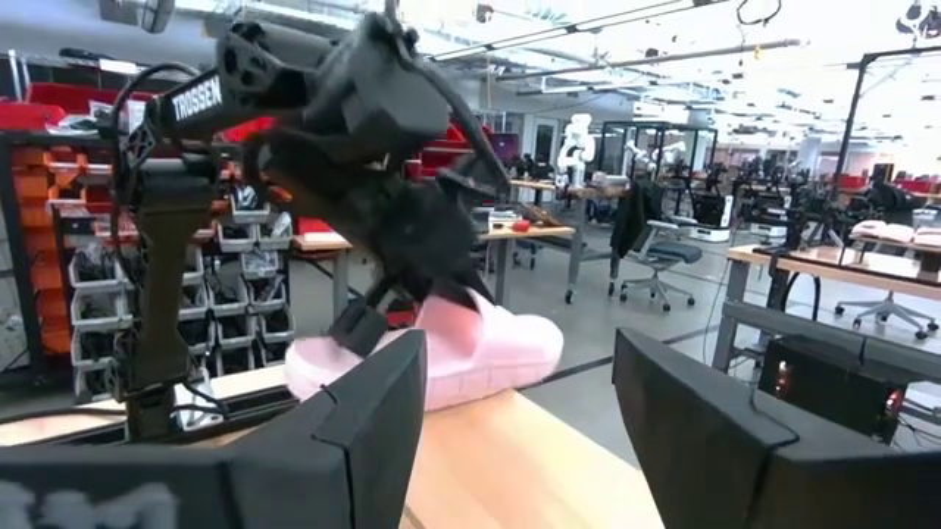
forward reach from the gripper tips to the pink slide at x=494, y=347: 22.1 cm
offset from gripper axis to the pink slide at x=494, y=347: 0.6 cm to the right and 12.9 cm down
